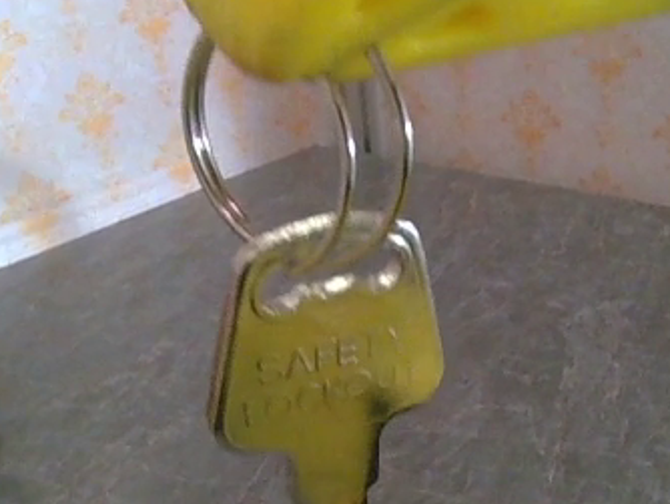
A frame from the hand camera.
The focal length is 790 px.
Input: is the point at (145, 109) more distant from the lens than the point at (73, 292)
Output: yes
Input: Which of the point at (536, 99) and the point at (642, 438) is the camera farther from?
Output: the point at (536, 99)
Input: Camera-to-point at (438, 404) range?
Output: approximately 0.38 m
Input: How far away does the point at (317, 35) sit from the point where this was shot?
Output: approximately 0.05 m
